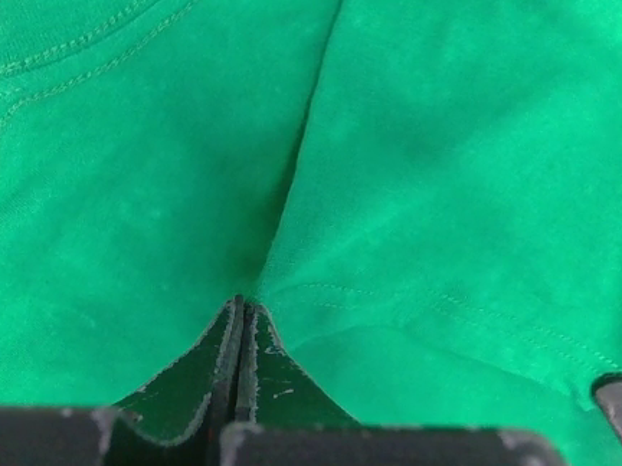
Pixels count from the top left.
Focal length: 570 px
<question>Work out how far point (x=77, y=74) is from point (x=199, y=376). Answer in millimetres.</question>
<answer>97mm</answer>
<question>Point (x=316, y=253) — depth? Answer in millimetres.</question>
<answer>180mm</answer>
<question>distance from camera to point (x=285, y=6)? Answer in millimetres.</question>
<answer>155mm</answer>
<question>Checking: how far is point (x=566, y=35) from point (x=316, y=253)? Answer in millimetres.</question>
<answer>101mm</answer>
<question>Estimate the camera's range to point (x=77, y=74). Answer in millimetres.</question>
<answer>147mm</answer>
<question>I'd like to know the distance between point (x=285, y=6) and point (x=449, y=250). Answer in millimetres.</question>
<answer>97mm</answer>
